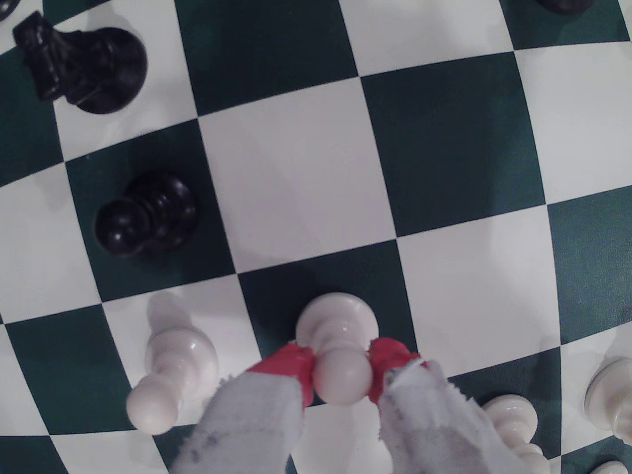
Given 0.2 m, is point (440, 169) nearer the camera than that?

Yes.

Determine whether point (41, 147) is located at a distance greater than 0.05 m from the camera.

Yes.

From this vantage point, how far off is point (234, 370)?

0.128 m.

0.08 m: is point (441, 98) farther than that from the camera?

Yes.

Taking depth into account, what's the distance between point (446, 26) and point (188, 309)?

0.090 m.

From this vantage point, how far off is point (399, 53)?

0.113 m.

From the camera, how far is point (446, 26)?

0.111 m.

